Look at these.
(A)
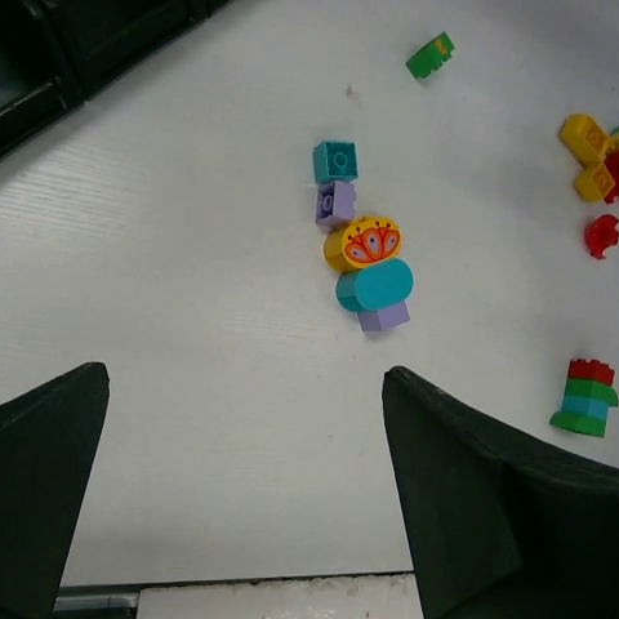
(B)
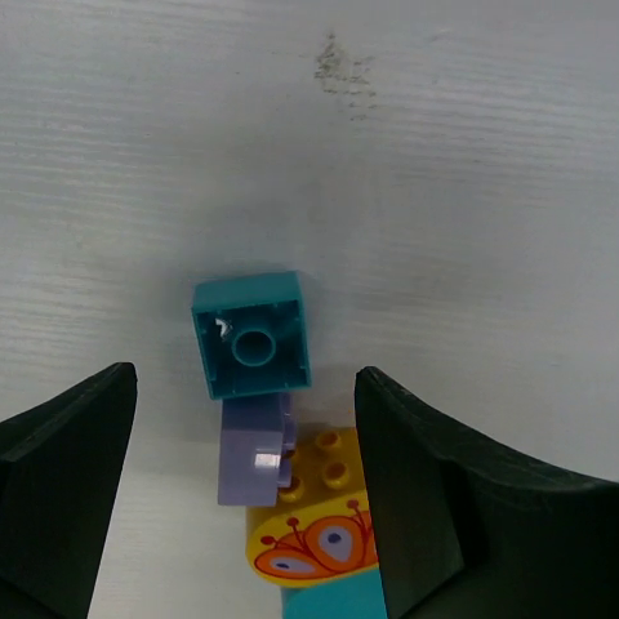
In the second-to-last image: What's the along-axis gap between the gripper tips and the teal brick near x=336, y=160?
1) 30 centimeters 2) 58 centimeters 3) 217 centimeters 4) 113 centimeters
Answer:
1
